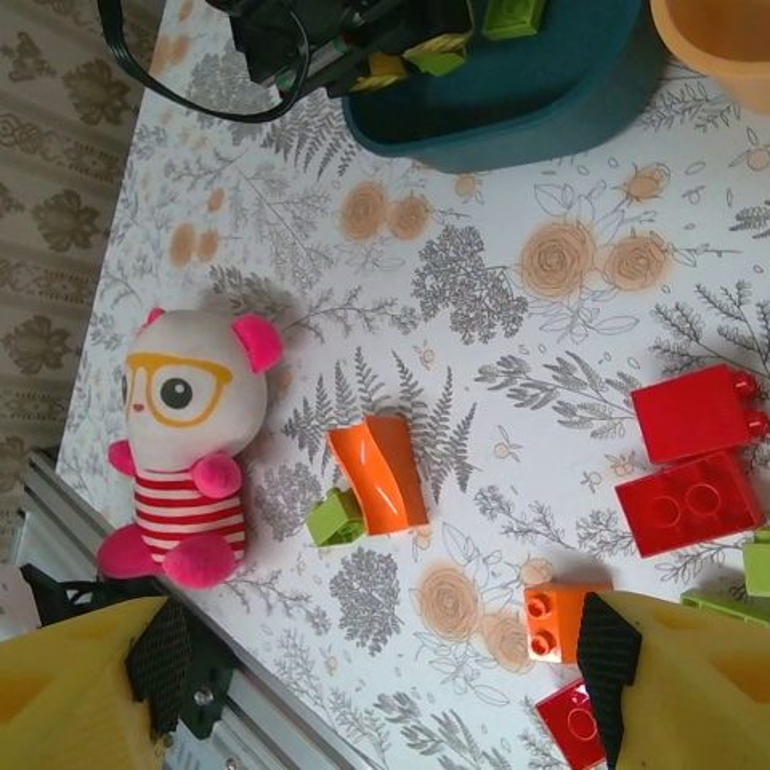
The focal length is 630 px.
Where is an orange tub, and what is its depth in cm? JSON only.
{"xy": [754, 47], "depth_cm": 27.0}
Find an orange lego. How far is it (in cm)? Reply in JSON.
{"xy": [552, 602], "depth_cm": 27.9}
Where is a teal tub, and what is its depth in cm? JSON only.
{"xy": [480, 108], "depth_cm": 36.2}
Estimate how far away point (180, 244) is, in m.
0.562
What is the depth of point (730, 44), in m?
0.275
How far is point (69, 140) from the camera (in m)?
0.664
